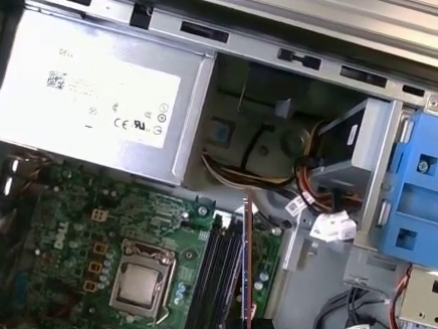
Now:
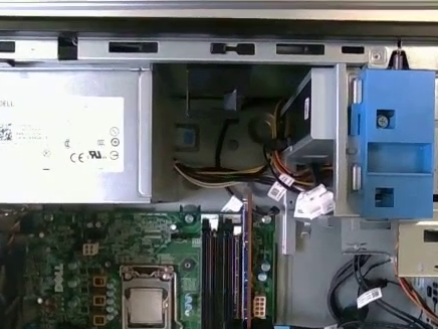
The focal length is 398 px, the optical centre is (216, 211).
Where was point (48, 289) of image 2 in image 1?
[48, 243]
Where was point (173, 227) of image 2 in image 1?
[185, 215]
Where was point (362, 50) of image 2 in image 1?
[422, 94]
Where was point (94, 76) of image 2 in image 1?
[159, 50]
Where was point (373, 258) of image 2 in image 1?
[369, 294]
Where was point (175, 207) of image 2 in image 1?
[191, 196]
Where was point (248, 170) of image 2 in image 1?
[271, 179]
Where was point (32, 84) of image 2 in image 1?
[97, 41]
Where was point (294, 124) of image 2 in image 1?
[330, 147]
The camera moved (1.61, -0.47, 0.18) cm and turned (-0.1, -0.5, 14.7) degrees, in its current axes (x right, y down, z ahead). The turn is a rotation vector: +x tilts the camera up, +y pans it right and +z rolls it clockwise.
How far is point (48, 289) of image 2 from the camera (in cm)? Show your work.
In image 1: (48, 243)
Lens distortion: small
Corrected for the turn = (48, 243) rotated by (0.1, 0.5, -14.7) degrees = (66, 283)
Disparity in x = 66 − 48 = 18 px
Pixels from centre = 66 − 216 = -150 px
Depth = (focal length × move right − pixels from centre × move ahead) / disparity = (398 × 1.61 − (-150) × 0.18) / 18 = (640.78 − (-27)) / 18 = 667.78 / 18 = 37.1 cm
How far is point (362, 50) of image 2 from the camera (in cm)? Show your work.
In image 1: (422, 94)
Lens distortion: small
Corrected for the turn = (422, 94) rotated by (0.1, 0.5, -14.7) degrees = (390, 44)
Disparity in x = 390 − 362 = 28 px
Pixels from centre = 390 − 216 = 174 px
Depth = (focal length × move right − pixels from centre × move ahead) / disparity = (398 × 1.61 − 174 × 0.18) / 28 = (640.78 − 31.32) / 28 = 609.46 / 28 = 21.8 cm
